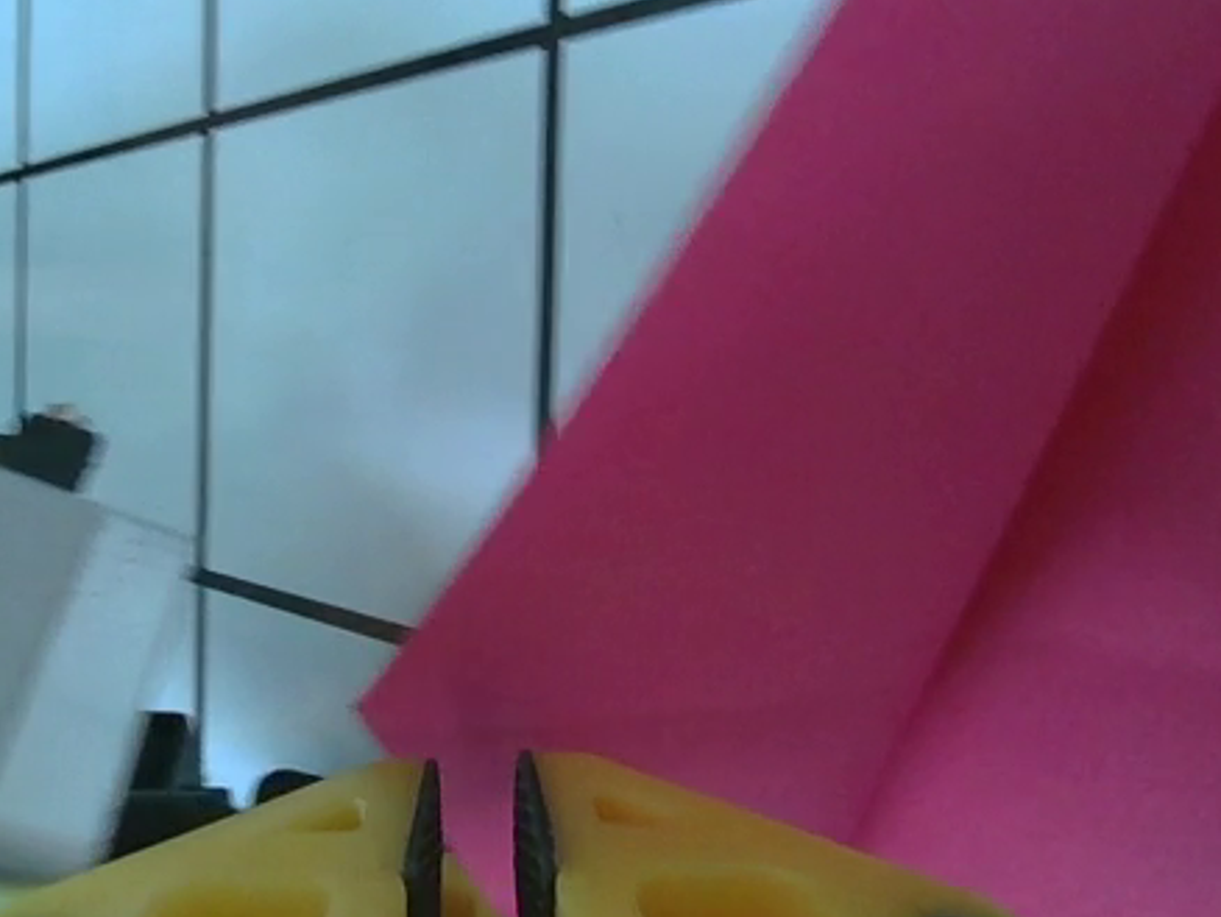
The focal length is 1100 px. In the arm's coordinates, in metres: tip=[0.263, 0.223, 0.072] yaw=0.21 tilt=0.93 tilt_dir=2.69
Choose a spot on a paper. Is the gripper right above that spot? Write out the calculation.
Paper: at (1013, 425)
Spot straight below the gripper: (514, 803)
Gap right in the picture ≈ 0.025 m
Gap up in the picture ≈ 0.032 m
Picture right, in the arm's axes = (cos(yaw), sin(yaw)) = (cos(0.21), sin(0.21)) = (0.978, 0.208)
Picture up, in the arm's axes = (-sin(yaw), cos(yaw)) = (-0.208, 0.978)
Move = gap right × picture right + gap up × picture up = 0.025 × (0.978, 0.208) + 0.032 × (-0.208, 0.978) = (0.018, 0.036) m
Goal = tip + move = (0.263, 0.223) + (0.018, 0.036) = (0.281, 0.259) m
Distance to move = √(0.018² + 0.036²) = 0.040 m
Lined up (within 0.02 m)? 0.040 ≥ 0.02, so no
